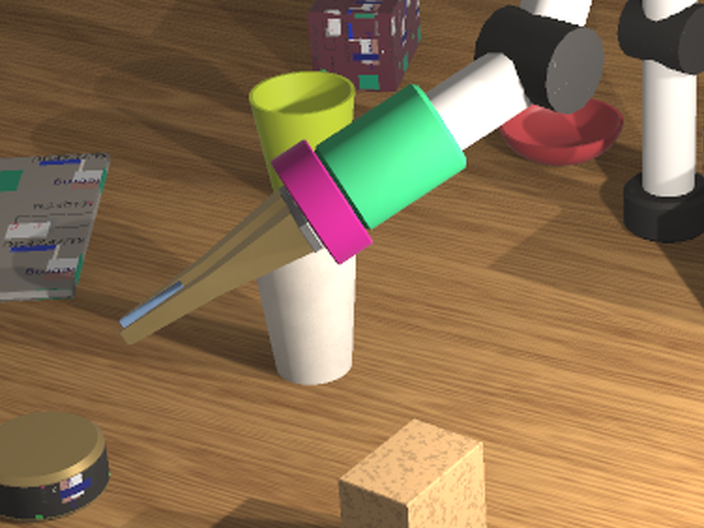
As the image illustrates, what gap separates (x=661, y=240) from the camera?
5.232ft

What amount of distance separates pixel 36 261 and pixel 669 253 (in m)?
0.49

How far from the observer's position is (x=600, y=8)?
6.653 feet

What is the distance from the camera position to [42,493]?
1.32 metres

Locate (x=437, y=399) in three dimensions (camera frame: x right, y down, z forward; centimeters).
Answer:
(5.9, 9.4, 142.5)

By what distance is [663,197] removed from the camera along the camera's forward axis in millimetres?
1591

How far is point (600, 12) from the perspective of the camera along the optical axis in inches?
79.50

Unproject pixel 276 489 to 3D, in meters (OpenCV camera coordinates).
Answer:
(-0.049, 0.147, 1.344)

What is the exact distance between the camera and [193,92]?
6.280 feet

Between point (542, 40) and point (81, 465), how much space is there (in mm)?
402

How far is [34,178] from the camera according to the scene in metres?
1.75

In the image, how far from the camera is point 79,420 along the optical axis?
1369 mm
